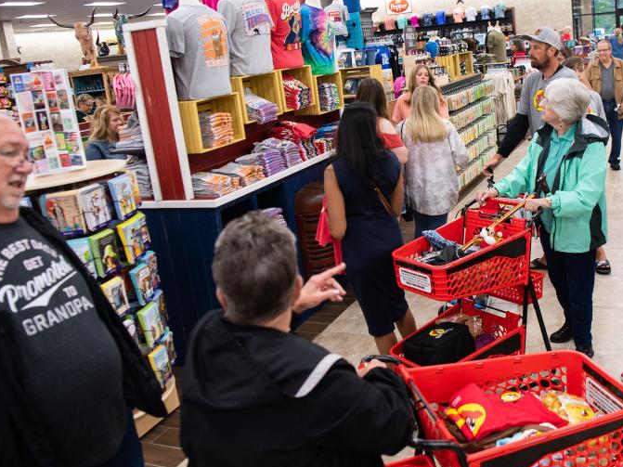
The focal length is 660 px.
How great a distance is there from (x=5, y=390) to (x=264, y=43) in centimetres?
374

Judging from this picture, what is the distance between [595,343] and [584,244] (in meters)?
1.01

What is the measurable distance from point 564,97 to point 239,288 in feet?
7.90

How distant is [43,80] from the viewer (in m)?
3.24

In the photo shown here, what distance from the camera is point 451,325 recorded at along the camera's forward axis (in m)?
3.09

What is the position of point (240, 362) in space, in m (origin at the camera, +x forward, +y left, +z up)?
(1.49, 0.16, -0.29)

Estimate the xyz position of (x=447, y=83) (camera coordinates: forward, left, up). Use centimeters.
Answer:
(799, -167, 184)

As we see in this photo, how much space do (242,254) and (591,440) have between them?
114 cm

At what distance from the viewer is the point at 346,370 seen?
1.53 metres

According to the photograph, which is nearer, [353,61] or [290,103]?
[290,103]

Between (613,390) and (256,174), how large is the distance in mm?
3354

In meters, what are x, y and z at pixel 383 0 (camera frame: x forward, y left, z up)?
(26.76, -2.96, 9.50)

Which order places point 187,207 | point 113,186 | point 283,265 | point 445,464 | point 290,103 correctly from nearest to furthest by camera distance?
1. point 283,265
2. point 445,464
3. point 113,186
4. point 187,207
5. point 290,103

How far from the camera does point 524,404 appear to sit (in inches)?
77.2

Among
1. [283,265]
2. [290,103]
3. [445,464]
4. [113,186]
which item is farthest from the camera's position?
[290,103]

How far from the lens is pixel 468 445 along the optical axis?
1.83 meters

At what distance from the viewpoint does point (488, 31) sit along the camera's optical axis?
12.7 metres

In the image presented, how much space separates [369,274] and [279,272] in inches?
79.1

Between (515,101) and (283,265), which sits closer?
(283,265)

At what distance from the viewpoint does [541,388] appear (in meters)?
2.28

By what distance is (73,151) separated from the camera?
3.41 metres

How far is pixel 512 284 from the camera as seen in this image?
3112mm
